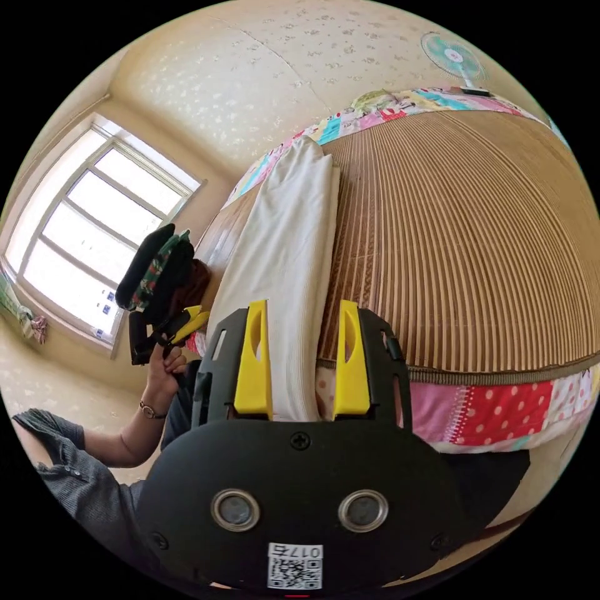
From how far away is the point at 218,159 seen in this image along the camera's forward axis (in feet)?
4.618

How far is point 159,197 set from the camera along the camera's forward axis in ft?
4.413

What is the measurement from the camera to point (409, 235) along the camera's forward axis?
0.625 feet

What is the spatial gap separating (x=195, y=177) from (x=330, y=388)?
2.237 m

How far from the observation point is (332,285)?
0.245 metres

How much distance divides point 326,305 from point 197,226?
184.8cm

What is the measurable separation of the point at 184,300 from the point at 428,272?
2.251 feet

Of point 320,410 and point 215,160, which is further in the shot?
point 215,160

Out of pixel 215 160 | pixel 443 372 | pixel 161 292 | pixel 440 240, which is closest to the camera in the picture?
pixel 443 372

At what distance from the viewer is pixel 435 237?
6.53 inches

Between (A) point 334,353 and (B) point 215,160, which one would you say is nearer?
(A) point 334,353

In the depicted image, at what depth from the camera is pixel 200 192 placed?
1469mm

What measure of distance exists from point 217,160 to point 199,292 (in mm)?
1864

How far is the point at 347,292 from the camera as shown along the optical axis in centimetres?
22.4

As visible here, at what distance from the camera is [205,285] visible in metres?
0.603

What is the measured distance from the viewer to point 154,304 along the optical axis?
0.501m

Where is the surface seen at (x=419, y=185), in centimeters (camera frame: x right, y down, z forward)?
(20.7, -20.2, 20.4)

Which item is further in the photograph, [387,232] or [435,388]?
[387,232]

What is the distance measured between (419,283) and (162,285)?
27.76 inches

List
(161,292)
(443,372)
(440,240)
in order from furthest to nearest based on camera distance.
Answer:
1. (161,292)
2. (440,240)
3. (443,372)

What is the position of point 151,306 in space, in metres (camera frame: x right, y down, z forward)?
(-0.524, 0.002, 0.498)

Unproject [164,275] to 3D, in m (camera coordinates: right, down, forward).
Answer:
(-0.469, -0.106, 0.504)

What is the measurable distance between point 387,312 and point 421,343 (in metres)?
0.051
